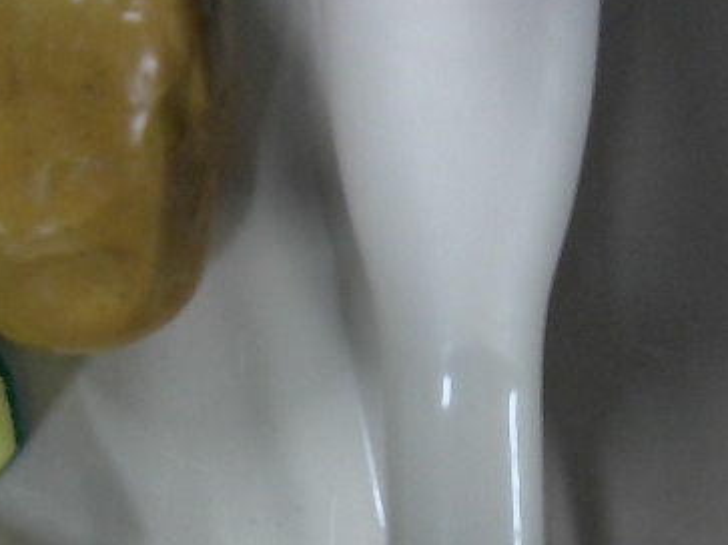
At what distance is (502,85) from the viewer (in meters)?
0.123

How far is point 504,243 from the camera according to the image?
12.5cm

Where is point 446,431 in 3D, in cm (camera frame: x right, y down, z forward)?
(1.1, 2.2, 12.5)

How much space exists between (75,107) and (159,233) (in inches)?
0.99

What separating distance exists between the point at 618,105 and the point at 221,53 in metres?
0.088

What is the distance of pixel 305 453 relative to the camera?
214 millimetres

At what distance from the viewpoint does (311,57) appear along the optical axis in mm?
205

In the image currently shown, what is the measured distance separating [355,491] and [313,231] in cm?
6.1

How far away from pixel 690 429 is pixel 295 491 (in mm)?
94

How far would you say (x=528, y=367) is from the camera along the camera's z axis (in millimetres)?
127

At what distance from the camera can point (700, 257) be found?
20.9 centimetres

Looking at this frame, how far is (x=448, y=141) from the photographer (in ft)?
0.405

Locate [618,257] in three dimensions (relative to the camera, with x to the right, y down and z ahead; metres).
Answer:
(0.058, -0.003, 0.210)

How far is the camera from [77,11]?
156mm

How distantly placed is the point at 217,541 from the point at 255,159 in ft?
0.293

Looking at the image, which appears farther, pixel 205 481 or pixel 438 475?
pixel 205 481

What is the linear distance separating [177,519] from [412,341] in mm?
114

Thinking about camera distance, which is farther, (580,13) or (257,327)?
(257,327)

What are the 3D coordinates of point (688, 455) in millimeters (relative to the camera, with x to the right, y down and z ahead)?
(77, 43, 214)

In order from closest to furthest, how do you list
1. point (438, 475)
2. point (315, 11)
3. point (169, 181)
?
1. point (438, 475)
2. point (169, 181)
3. point (315, 11)

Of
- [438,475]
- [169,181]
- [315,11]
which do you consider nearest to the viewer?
[438,475]

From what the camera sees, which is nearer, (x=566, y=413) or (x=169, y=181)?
(x=169, y=181)

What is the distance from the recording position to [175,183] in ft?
0.543
